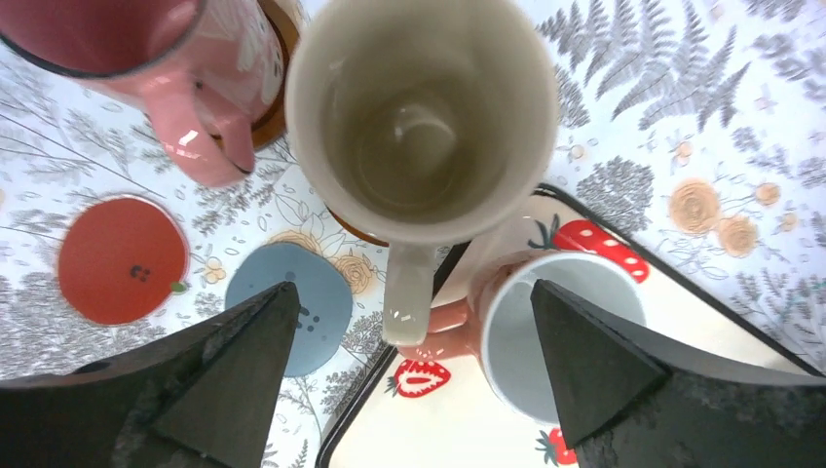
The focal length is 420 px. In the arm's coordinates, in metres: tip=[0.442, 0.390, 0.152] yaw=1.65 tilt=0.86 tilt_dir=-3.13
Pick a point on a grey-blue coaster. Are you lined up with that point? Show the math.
Grey-blue coaster: pixel (280, 262)
Where the gripper would land if it went straight down: (412, 286)
Error right in the picture ≈ -0.082 m
Error up in the picture ≈ 0.001 m
Picture right, in the arm's axes = (cos(yaw), sin(yaw)) = (cos(1.65), sin(1.65)) = (-0.079, 0.997)
Picture up, in the arm's axes = (-sin(yaw), cos(yaw)) = (-0.997, -0.079)
Move = error right * picture right + error up * picture up = -0.082 * (-0.079, 0.997) + 0.001 * (-0.997, -0.079) = (0.005, -0.082) m
New position = tip + move = (0.442, 0.390) + (0.005, -0.082) = (0.447, 0.308) m
Length of the move = sqrt(0.005^2 + (-0.082)^2) = 0.082 m
Lined up (within 0.02 m)? 0.082 >= 0.02, so no
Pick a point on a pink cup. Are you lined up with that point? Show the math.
Pink cup: pixel (181, 58)
Where the gripper would land if it went straight down: (412, 286)
Error right in the picture ≈ -0.086 m
Error up in the picture ≈ 0.086 m
Picture right, in the arm's axes = (cos(yaw), sin(yaw)) = (cos(1.65), sin(1.65)) = (-0.079, 0.997)
Picture up, in the arm's axes = (-sin(yaw), cos(yaw)) = (-0.997, -0.079)
Move = error right * picture right + error up * picture up = -0.086 * (-0.079, 0.997) + 0.086 * (-0.997, -0.079) = (-0.079, -0.093) m
New position = tip + move = (0.442, 0.390) + (-0.079, -0.093) = (0.363, 0.297) m
Length of the move = sqrt((-0.079)^2 + (-0.093)^2) = 0.122 m
Lined up (within 0.02 m)? 0.122 >= 0.02, so no
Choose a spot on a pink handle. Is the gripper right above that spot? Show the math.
Pink handle: pixel (216, 168)
Where the gripper would land if it went straight down: (412, 286)
Error right in the picture ≈ -0.079 m
Error up in the picture ≈ 0.047 m
Picture right, in the arm's axes = (cos(yaw), sin(yaw)) = (cos(1.65), sin(1.65)) = (-0.079, 0.997)
Picture up, in the arm's axes = (-sin(yaw), cos(yaw)) = (-0.997, -0.079)
Move = error right * picture right + error up * picture up = -0.079 * (-0.079, 0.997) + 0.047 * (-0.997, -0.079) = (-0.041, -0.082) m
New position = tip + move = (0.442, 0.390) + (-0.041, -0.082) = (0.401, 0.308) m
Length of the move = sqrt((-0.041)^2 + (-0.082)^2) = 0.092 m
Lined up (within 0.02 m)? 0.092 >= 0.02, so no
